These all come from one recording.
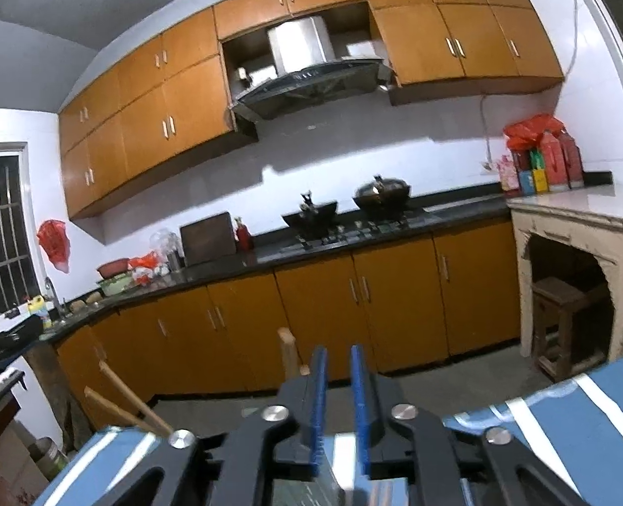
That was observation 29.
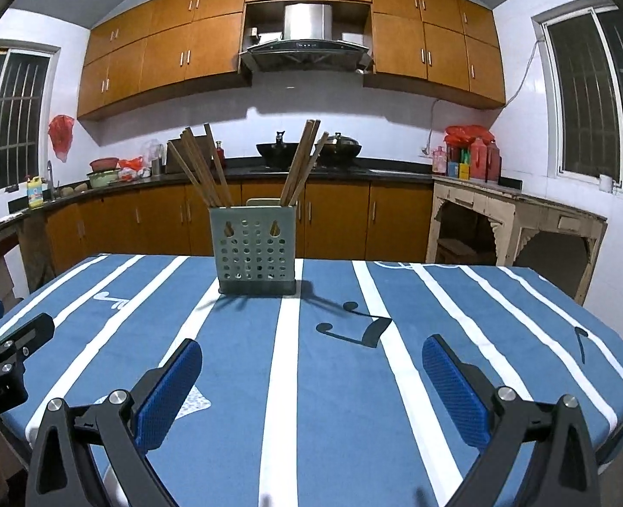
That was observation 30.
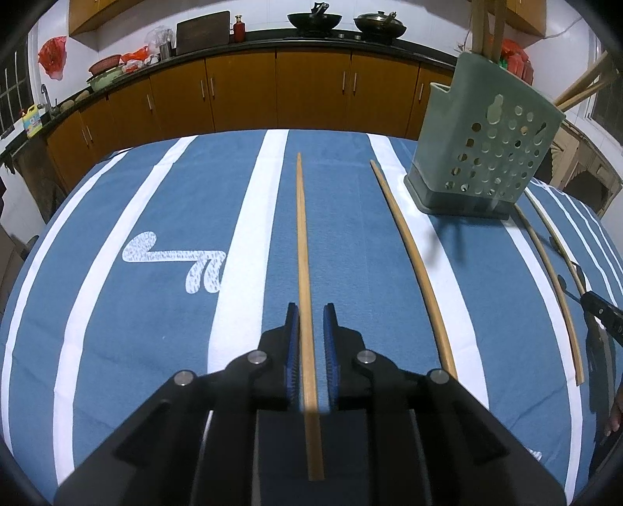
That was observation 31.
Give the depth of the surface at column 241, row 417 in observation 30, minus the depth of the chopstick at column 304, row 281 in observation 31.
6 centimeters
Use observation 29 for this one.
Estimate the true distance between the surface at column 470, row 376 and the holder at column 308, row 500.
133 centimeters
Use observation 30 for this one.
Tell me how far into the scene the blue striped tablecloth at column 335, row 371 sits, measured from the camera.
27 centimeters
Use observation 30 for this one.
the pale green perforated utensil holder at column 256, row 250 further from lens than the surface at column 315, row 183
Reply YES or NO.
NO
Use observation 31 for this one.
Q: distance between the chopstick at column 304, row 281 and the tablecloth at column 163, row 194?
17 centimeters
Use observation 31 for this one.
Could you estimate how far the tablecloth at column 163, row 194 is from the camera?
20 centimeters
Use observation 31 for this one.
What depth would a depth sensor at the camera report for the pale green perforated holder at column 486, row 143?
13 centimeters
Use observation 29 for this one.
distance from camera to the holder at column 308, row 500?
24 centimeters
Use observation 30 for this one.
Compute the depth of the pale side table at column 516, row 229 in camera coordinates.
75 centimeters
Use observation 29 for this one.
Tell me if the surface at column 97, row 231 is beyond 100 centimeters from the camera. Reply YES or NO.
YES
